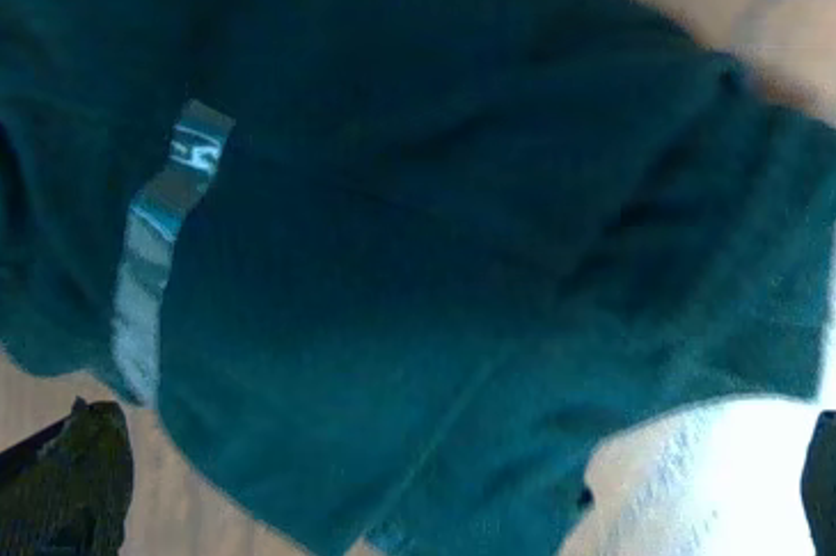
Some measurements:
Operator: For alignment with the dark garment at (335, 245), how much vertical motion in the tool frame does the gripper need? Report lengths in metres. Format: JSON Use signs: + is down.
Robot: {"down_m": -0.003}
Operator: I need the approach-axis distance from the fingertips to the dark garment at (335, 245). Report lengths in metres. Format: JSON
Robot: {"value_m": 0.053}
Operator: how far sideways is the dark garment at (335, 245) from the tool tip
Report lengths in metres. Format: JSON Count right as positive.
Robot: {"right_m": -0.025}
